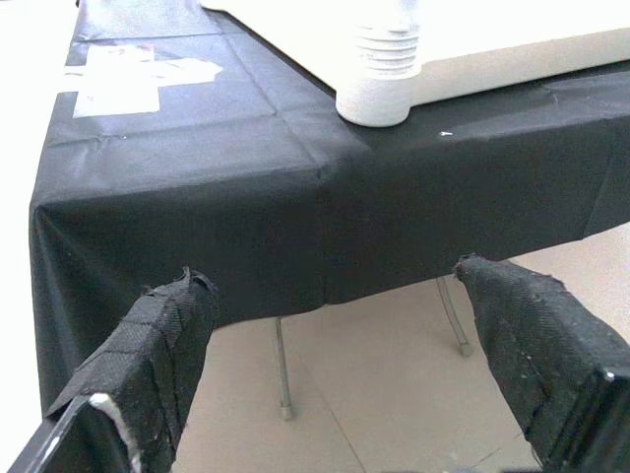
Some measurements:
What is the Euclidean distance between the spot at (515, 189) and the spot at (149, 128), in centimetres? 29.5 cm
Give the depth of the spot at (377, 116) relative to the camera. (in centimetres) 29.1 cm
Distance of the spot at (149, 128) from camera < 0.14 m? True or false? False
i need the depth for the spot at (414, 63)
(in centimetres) 28.2 cm
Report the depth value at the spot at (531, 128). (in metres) 0.315 m
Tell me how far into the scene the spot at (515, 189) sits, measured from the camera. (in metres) 0.332 m
